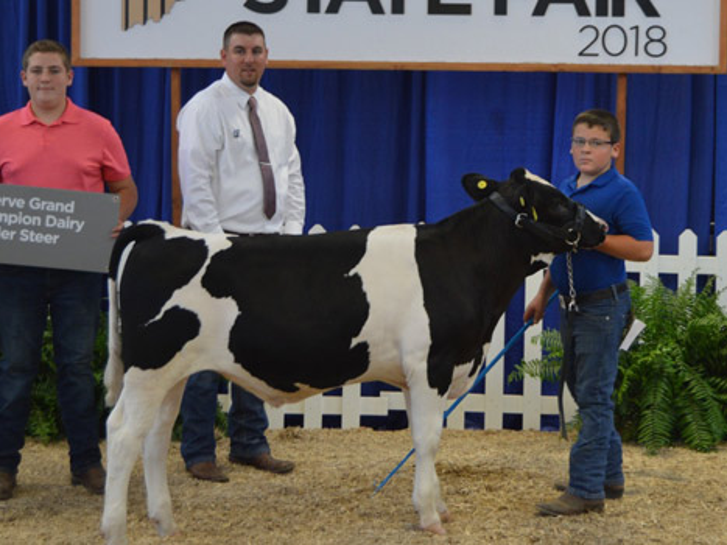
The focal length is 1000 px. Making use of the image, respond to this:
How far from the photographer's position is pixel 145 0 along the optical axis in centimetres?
640

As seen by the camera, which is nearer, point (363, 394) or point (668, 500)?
point (668, 500)

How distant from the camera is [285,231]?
219 inches

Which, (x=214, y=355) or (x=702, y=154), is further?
(x=702, y=154)

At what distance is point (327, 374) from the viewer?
166 inches

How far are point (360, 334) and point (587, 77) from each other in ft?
11.5

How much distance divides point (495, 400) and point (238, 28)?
3.08 metres

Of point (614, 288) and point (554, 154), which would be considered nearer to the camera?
point (614, 288)

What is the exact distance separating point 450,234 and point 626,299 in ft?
3.06

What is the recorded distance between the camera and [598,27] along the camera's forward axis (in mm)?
6379

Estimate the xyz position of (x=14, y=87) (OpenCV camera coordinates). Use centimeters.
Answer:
(-241, -128, 694)

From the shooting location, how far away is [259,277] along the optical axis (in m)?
4.15

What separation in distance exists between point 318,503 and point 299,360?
109cm

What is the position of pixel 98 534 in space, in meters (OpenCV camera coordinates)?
(-1.16, 1.15, 4.40)

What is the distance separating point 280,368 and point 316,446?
2.36 meters

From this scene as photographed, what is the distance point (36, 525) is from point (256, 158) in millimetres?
2161

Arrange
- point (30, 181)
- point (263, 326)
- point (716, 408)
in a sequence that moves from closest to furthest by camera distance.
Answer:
point (263, 326) < point (30, 181) < point (716, 408)

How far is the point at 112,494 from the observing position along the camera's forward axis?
4.05 m

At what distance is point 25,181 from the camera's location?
490cm

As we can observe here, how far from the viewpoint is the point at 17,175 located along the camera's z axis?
490 cm

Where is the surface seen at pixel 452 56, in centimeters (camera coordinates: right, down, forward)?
(57, -138, 641)

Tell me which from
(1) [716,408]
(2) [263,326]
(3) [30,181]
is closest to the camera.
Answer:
(2) [263,326]

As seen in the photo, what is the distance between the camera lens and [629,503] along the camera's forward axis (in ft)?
16.2
